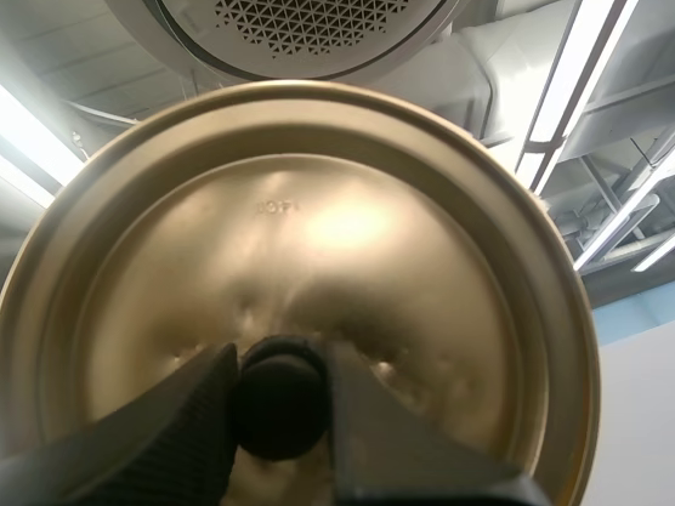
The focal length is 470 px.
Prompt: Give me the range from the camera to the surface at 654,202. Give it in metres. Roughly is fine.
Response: 4.0

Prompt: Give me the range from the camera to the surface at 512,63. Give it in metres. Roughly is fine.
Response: 2.0

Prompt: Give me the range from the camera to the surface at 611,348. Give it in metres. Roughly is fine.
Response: 0.5

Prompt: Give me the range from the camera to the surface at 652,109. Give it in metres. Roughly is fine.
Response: 2.4

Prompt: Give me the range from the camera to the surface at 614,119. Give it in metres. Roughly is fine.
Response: 2.4

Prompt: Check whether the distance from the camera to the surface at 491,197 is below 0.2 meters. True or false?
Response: true

